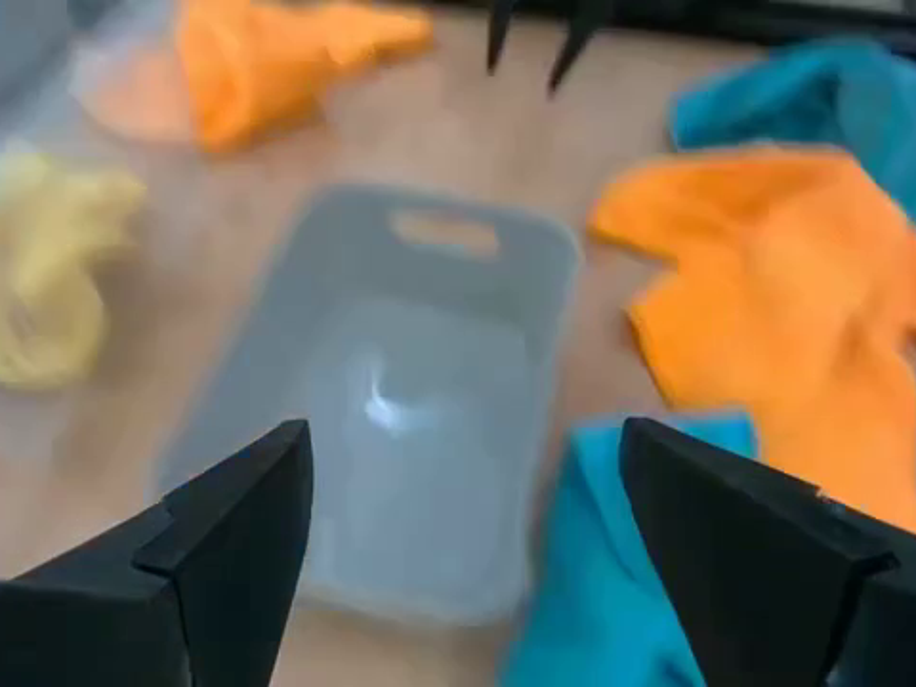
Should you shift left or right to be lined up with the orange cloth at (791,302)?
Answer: Pretty sure it's right.
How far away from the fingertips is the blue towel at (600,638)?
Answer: The fingertips are 0.162 meters from the blue towel at (600,638).
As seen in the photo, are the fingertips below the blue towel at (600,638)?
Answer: No.
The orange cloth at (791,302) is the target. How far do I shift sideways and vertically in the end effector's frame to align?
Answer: The sideways and vertical offset from the gripper's axis to the orange cloth at (791,302) is 0.193 meters to the right and 0.033 meters down.
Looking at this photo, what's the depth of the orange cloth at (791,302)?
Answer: Maybe 0.327 meters.
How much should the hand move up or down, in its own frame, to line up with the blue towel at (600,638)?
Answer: The gripper's vertical error to the blue towel at (600,638), expressed in its own frame, is 0.125 meters down.
